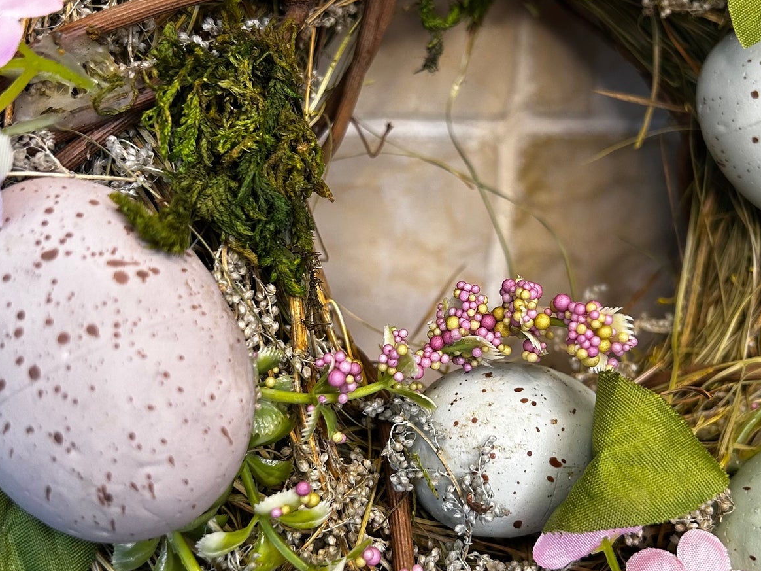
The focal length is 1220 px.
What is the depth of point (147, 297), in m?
0.20
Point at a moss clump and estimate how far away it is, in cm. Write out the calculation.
Position in the image: (236, 149)
Edge pixels: (227, 10), (287, 290)
Apparent size = sqrt((287 - 227)**2 + (290 - 10)**2) = 286 px
Real size ~ 5.0 cm
Distance from the camera = focal length * real size / apparent size = 1220 * 5.0 / 286 = 21.3 cm
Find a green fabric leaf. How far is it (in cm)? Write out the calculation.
Position in the image: (637, 464)
Edge pixels: (582, 532), (678, 415)
Apparent size = sqrt((678 - 582)**2 + (532 - 415)**2) = 151 px
Real size ~ 2.7 cm
Distance from the camera = focal length * real size / apparent size = 1220 * 2.7 / 151 = 21.8 cm
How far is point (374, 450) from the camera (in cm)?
24.1
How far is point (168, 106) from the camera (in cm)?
21.2
